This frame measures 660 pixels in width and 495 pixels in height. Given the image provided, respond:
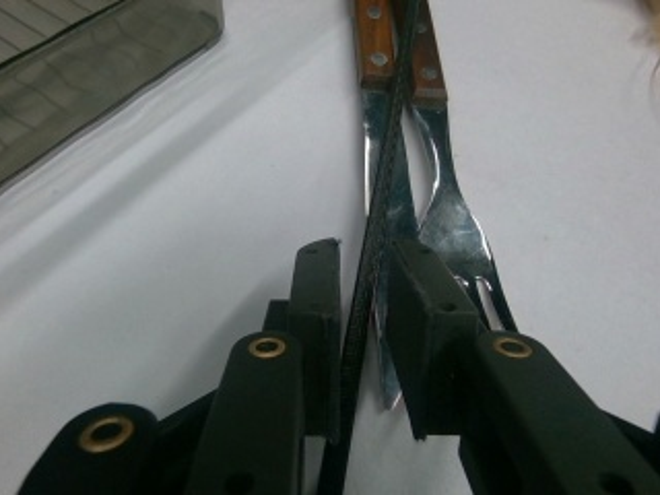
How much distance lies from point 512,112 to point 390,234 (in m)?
0.085

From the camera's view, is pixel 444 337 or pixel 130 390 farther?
pixel 130 390

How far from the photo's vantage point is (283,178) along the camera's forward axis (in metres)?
0.142

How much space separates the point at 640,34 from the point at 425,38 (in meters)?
0.110

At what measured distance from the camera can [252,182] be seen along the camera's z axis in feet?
0.459

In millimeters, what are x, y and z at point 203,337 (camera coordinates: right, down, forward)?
(-32, 23, 114)

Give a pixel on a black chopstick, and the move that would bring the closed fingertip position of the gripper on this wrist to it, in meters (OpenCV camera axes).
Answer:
(376,219), offset (0.005, -0.015, 0.006)

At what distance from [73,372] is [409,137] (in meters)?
0.122

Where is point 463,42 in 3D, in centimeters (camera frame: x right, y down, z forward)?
(5.5, -8.6, 18.7)

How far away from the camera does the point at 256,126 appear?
15.2 cm

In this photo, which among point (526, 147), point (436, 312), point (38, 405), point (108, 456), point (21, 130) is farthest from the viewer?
point (526, 147)

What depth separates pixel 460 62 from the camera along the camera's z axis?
180 mm

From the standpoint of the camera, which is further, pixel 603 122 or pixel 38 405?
pixel 603 122

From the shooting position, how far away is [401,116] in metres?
0.153

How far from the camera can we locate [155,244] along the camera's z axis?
12.6cm

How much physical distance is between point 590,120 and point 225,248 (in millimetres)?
144

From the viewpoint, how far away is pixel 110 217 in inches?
5.06

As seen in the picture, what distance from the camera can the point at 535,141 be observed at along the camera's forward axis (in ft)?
0.532
